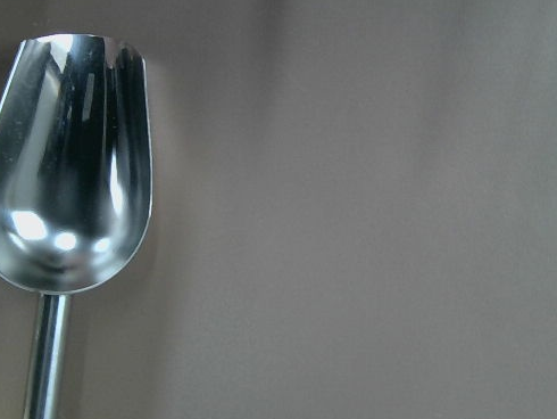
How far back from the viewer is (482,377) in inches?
13.50

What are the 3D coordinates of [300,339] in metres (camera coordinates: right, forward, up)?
(0.014, 0.338, -0.084)

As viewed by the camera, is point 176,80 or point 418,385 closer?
point 176,80

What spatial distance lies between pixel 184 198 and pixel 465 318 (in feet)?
0.636

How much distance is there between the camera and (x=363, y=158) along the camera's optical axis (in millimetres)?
323

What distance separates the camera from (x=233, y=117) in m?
0.319

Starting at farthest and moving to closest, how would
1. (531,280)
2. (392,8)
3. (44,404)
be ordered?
(531,280), (392,8), (44,404)

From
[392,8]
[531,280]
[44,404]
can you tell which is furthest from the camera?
[531,280]

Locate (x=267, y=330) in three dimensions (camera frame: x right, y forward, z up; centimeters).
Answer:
(-0.7, 33.7, -7.8)

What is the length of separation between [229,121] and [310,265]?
0.339ft

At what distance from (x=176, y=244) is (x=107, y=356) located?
87 mm

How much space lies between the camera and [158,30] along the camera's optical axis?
31.1 cm

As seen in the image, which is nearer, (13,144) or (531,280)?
(13,144)

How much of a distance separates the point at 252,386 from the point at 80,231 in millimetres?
147

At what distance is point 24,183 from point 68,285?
0.062 meters

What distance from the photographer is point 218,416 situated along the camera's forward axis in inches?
13.59

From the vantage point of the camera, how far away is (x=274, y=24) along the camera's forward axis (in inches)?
12.25

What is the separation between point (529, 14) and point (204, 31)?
193mm

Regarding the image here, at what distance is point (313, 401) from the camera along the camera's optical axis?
1.130 ft

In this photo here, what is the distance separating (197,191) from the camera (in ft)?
1.066

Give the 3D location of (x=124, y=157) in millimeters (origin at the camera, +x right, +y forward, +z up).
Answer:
(-87, 298, 29)

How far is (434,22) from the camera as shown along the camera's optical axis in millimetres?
312
